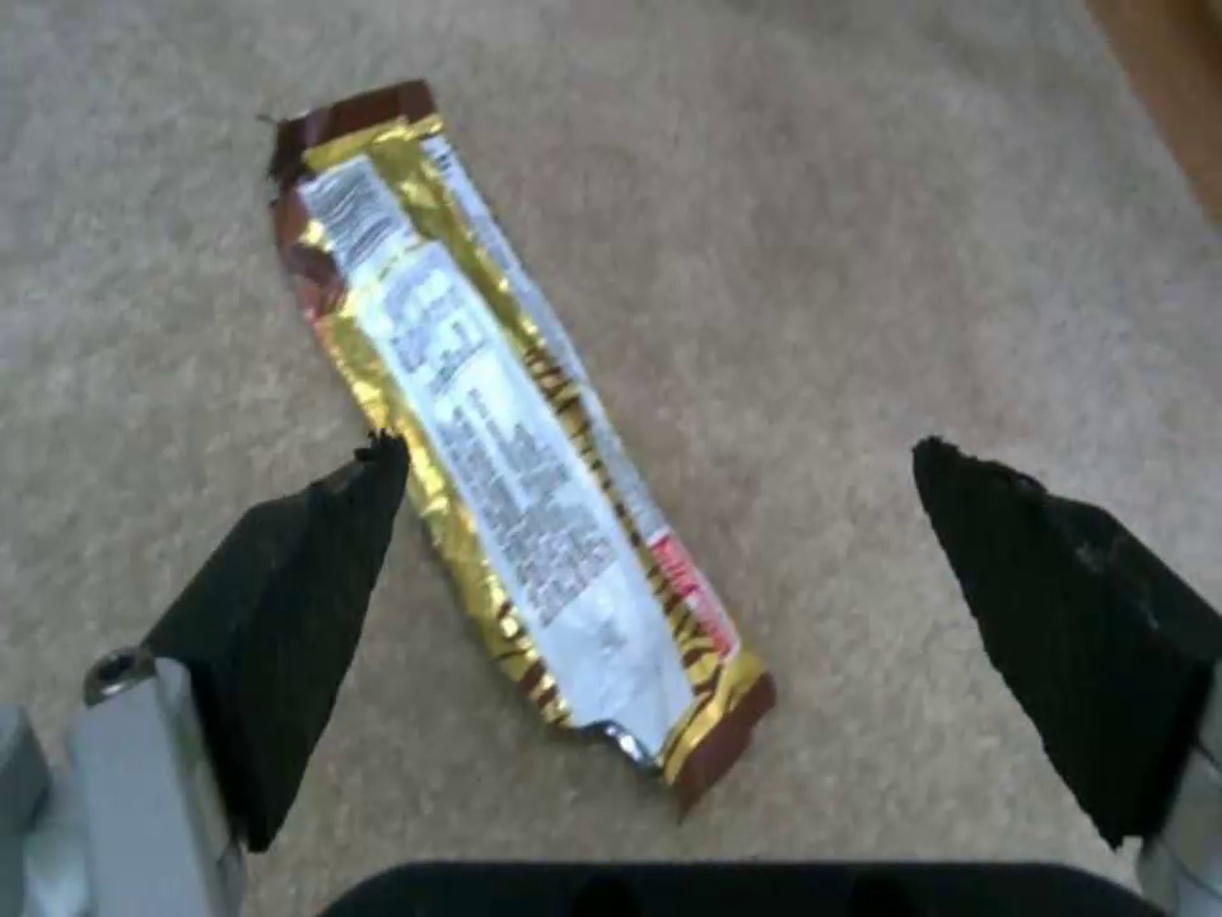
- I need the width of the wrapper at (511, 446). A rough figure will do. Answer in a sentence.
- A gripper closing on the wrapper at (511, 446) needs an opening of about 0.06 metres.
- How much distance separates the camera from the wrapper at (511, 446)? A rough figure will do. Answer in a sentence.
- The distance between the lens and the wrapper at (511, 446) is 0.19 metres.
